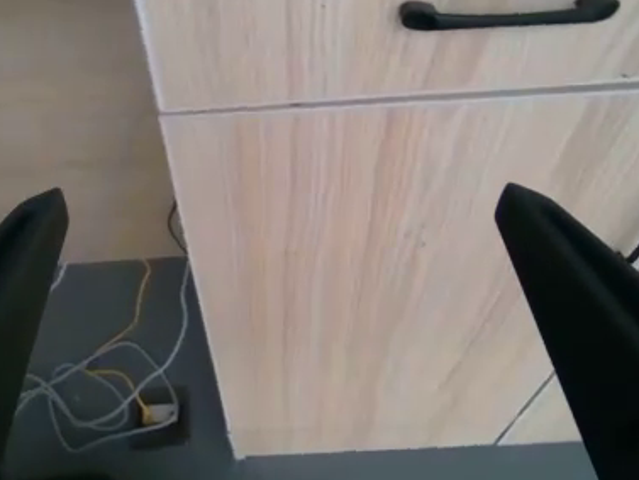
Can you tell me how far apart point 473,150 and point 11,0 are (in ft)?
2.50

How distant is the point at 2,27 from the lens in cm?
84.1

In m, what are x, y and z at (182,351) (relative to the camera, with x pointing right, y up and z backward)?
(-0.310, -0.252, -1.235)

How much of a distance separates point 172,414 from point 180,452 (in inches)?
3.11

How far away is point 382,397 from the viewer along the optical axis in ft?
2.85

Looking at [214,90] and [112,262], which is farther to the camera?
[112,262]

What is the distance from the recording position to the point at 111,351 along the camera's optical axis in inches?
48.19

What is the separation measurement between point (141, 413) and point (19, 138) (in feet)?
2.03

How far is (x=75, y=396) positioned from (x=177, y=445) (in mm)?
255

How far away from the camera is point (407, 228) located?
530 mm

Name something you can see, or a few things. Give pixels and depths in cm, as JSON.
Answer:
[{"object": "drawer fronts", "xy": [451, 228], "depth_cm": 54.1}]

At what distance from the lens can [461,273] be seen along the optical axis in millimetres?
611

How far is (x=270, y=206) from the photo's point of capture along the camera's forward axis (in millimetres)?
473

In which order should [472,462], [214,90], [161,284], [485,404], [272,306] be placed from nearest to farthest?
[214,90] → [272,306] → [485,404] → [472,462] → [161,284]

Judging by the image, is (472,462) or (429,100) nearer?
(429,100)

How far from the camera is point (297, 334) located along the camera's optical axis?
0.67 meters

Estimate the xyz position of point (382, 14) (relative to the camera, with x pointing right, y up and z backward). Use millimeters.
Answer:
(38, 139, -346)

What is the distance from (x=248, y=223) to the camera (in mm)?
485
